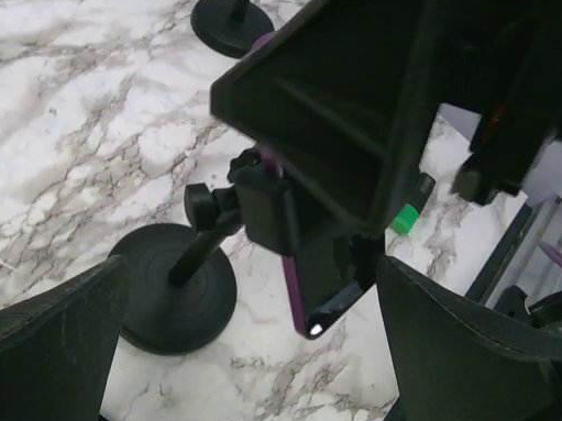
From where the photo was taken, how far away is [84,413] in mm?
110

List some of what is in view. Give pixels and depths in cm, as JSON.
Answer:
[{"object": "black round-based phone stand", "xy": [177, 288], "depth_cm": 35.2}]

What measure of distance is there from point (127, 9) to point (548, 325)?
561 millimetres

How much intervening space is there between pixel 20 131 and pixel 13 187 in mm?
61

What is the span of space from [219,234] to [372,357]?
0.22 metres

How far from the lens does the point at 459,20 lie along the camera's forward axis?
0.08m

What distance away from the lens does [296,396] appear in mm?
359

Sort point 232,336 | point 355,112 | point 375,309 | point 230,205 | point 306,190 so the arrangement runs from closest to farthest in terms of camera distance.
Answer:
1. point 355,112
2. point 306,190
3. point 230,205
4. point 232,336
5. point 375,309

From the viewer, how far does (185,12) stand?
1.823ft

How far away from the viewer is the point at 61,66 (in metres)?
0.44

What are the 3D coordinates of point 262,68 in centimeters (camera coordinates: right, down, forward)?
(-0.6, -4.3, 13.1)

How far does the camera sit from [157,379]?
0.33m

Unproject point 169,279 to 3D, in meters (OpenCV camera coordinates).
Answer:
(-0.091, 0.057, 0.351)

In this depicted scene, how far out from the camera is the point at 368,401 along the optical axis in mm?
381

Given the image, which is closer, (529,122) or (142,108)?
(529,122)

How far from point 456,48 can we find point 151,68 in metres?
0.46

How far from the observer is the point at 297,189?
6.63 inches

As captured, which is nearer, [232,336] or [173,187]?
[232,336]
